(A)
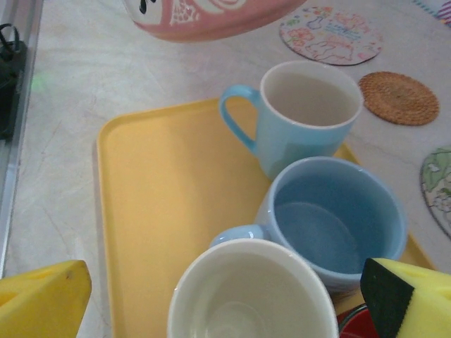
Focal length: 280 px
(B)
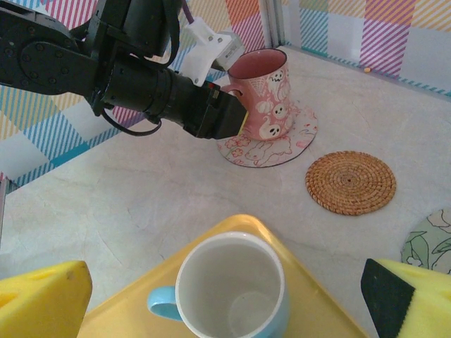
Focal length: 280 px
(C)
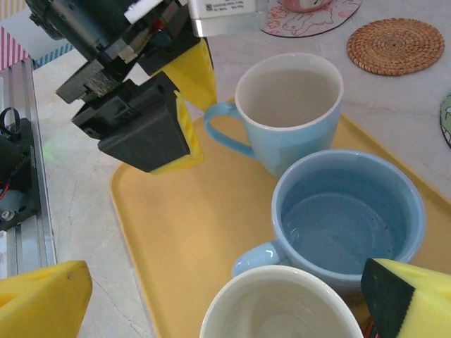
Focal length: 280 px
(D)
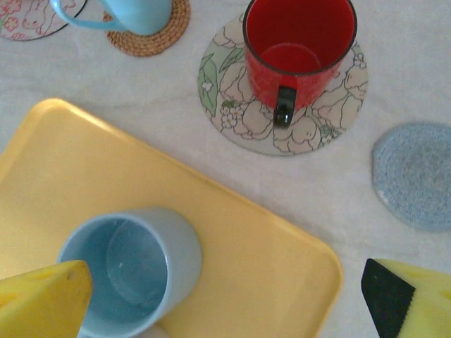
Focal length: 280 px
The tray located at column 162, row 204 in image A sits 278 millimetres from the camera.
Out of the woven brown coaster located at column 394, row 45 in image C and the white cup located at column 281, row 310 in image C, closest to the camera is the white cup.
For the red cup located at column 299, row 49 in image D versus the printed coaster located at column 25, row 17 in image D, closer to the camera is the red cup.
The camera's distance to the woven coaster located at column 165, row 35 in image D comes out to 323 millimetres.
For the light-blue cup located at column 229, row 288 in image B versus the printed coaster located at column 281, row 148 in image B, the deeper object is the printed coaster.
